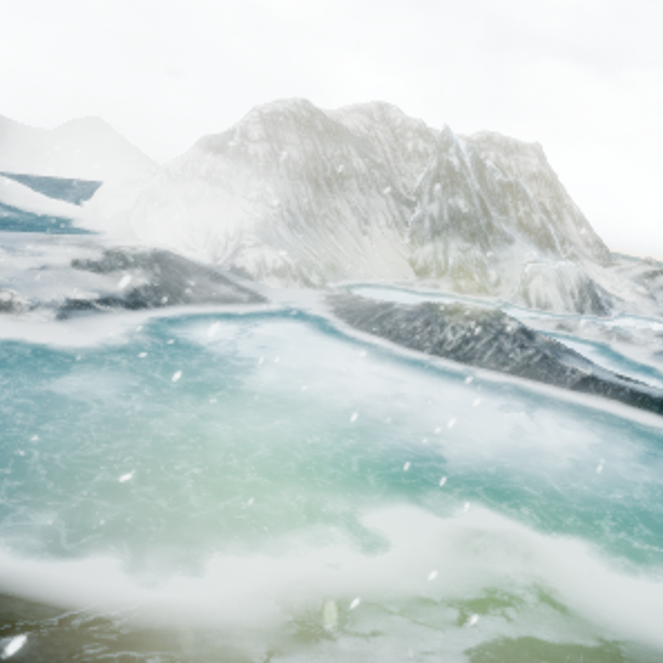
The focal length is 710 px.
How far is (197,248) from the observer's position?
65.5ft

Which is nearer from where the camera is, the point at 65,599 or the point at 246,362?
the point at 65,599

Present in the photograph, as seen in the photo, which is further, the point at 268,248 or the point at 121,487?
the point at 268,248

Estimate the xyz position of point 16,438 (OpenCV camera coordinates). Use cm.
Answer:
(-343, 119, 850)

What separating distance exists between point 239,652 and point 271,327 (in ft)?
34.2

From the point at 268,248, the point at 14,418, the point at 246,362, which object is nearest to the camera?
the point at 14,418

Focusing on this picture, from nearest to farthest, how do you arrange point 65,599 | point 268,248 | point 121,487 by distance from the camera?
point 65,599
point 121,487
point 268,248

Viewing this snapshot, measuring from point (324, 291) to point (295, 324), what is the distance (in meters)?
3.38

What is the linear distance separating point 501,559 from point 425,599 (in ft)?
3.81

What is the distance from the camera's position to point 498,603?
5510mm

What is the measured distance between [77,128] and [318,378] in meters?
45.5

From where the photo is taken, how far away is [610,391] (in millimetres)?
12210

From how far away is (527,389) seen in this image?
12.3 m

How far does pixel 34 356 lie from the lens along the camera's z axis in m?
11.0

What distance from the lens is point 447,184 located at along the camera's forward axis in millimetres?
25439

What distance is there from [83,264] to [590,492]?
10.9m

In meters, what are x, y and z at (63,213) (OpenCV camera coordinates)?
(-9.08, -4.13, 26.25)

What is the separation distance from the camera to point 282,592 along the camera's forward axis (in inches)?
222

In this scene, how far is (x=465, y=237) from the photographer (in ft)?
78.3

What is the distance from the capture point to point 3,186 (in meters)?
29.5

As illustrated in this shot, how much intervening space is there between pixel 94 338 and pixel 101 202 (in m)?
15.7

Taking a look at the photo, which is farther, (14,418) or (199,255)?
(199,255)

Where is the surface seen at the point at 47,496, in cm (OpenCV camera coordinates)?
(-264, 157, 724)
